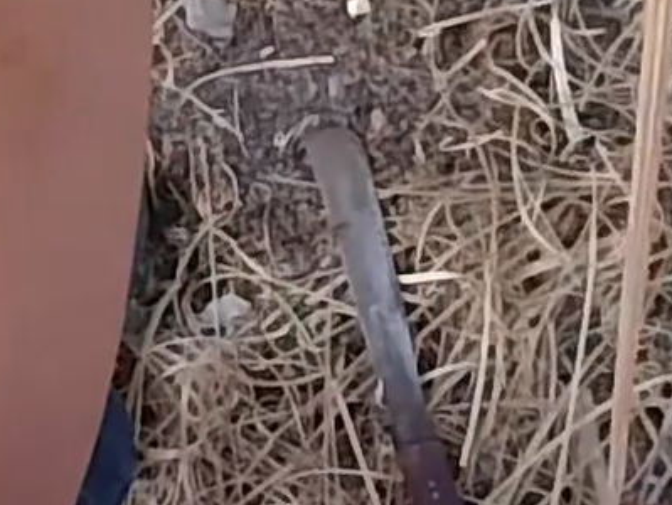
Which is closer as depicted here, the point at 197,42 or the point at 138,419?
the point at 138,419

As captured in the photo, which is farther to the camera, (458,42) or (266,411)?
(458,42)

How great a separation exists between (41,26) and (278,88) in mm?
815

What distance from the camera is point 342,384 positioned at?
3.020 feet

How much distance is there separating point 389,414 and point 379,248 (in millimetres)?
143

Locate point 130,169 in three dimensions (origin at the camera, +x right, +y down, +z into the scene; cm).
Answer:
(-4.5, -1.8, 24.4)

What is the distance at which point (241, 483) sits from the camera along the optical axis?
2.887 ft

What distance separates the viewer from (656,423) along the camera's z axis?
93.4cm

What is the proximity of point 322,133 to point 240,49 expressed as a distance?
0.106 metres

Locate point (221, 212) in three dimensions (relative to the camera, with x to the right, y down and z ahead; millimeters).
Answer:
(-98, -34, 945)

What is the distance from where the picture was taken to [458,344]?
925 mm

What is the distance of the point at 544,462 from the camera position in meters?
0.919

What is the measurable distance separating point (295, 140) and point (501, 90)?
7.16 inches

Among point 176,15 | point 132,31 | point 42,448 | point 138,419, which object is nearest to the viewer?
point 132,31

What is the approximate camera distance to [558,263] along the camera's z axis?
0.926m

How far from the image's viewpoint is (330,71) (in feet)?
3.287

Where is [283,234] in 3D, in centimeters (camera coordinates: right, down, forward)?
(-4.5, -1.5, 95.3)

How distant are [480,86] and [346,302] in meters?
0.224

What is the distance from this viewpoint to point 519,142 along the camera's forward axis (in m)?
0.952

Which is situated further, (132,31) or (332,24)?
(332,24)

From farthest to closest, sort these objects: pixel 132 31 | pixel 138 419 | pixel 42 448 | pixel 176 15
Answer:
pixel 176 15, pixel 138 419, pixel 42 448, pixel 132 31

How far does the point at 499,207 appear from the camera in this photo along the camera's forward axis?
3.062 feet

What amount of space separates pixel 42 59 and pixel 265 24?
0.812 meters
